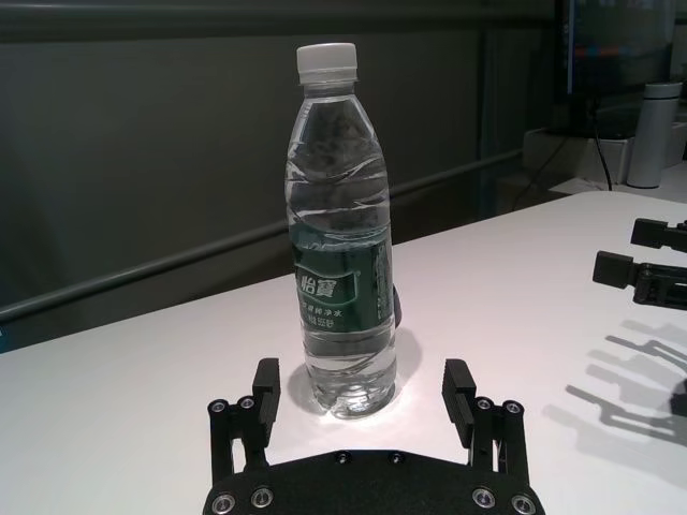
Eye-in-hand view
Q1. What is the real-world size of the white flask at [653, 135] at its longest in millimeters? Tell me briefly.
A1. Estimated 213 mm.

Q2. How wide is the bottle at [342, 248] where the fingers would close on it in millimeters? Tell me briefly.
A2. About 60 mm, judging by the image.

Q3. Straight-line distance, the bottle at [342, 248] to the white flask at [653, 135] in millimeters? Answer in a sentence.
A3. That's roughly 960 mm.

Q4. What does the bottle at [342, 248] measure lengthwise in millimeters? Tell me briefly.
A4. Somewhere around 227 mm.

